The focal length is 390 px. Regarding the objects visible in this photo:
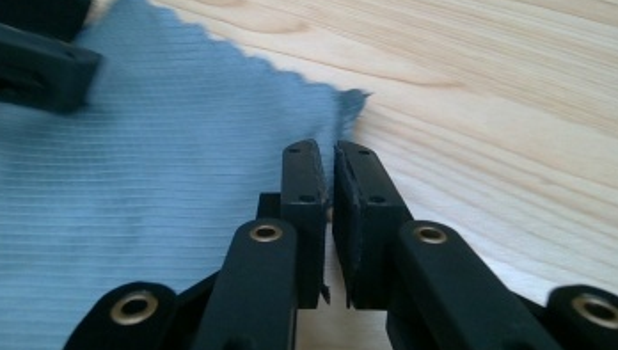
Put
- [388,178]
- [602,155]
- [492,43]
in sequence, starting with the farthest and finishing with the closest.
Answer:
[492,43], [602,155], [388,178]

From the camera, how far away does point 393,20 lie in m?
0.156

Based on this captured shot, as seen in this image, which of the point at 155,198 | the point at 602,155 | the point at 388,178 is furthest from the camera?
the point at 602,155

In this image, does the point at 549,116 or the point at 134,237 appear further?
the point at 549,116

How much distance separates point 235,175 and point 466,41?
0.105m

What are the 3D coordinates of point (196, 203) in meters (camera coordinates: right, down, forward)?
(-0.030, 0.007, 0.102)

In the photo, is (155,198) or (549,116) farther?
(549,116)

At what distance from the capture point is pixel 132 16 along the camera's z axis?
0.491 ft

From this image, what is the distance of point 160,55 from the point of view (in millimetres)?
135

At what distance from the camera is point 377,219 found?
0.073 meters

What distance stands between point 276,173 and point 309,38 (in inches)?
2.85

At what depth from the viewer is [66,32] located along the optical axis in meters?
0.146

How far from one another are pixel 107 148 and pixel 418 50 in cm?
11.5

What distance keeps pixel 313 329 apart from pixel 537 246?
0.066 metres

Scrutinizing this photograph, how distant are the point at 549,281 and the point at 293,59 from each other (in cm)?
10.9

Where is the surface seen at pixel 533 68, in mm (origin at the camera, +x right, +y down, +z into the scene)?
(81, -39, 141)

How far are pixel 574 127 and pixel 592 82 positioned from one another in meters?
0.022

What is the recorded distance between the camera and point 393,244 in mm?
73

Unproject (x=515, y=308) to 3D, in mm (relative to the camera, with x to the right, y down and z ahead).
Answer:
(28, 18, 54)

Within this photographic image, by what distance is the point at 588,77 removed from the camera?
13.8 cm

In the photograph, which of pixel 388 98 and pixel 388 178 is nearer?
pixel 388 178

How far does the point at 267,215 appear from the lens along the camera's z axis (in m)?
0.080

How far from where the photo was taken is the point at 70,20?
14.3 cm
